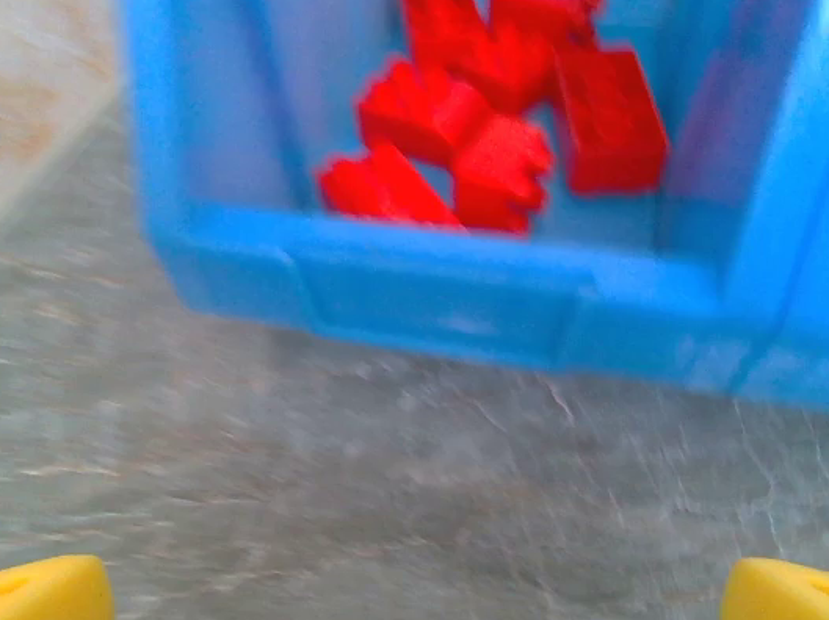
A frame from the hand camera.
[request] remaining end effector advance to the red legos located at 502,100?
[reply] 0.202 m
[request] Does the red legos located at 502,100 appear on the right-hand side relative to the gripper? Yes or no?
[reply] Yes
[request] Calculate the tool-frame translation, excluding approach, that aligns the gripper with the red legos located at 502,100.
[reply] Right 0.034 m; up 0.058 m
